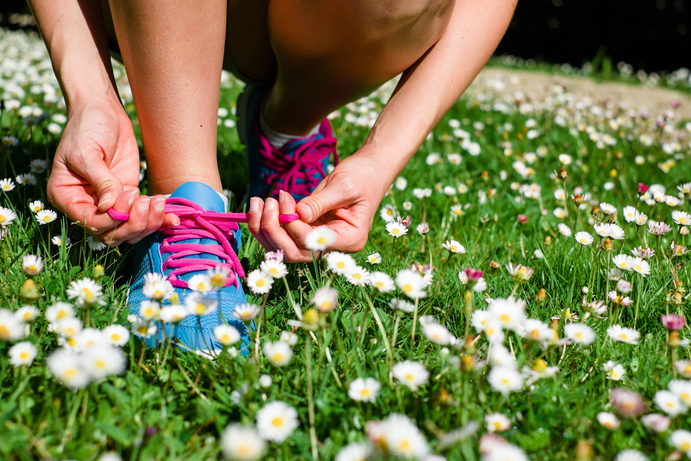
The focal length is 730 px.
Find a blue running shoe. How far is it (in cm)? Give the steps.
Location: (191, 260)
Opposite edges: (192, 182), (195, 349)
Span in the image = sqrt((195 - 192)**2 + (349 - 182)**2) = 167 px
Real span ~ 18.0 cm
Distance from the camera = focal length * real span / span in the image = 730 * 18.0 / 167 = 78.7 cm
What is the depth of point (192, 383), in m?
0.68
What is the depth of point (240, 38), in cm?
103.8
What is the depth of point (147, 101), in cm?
78.8
